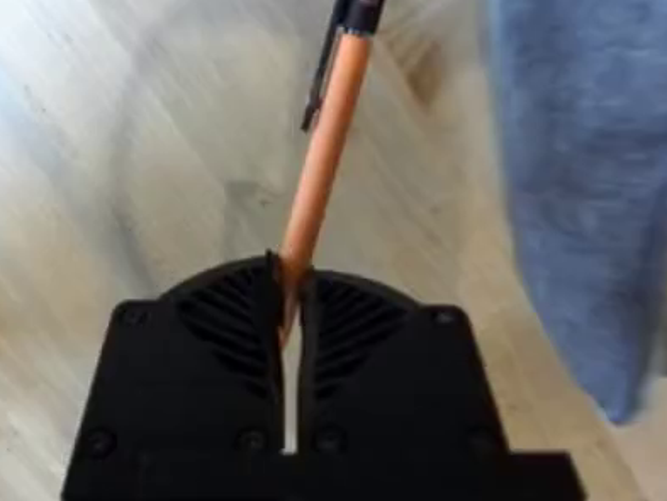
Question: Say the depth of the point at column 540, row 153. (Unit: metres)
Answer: Approximately 0.226m

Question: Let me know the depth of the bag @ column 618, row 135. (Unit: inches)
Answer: Approximately 7.9in

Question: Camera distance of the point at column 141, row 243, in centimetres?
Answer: Approximately 28.6cm

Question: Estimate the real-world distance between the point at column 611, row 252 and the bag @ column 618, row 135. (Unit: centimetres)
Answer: Approximately 3.8cm

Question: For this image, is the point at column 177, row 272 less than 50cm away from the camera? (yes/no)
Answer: Yes

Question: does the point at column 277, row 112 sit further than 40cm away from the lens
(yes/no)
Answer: No

